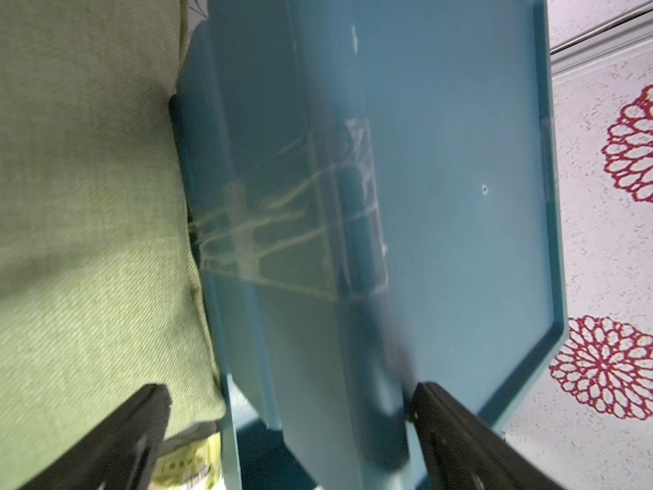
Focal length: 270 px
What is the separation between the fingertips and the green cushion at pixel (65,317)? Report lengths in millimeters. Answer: 110 mm.
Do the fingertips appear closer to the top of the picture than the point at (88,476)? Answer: Yes.
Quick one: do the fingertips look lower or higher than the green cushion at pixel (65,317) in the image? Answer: Lower.
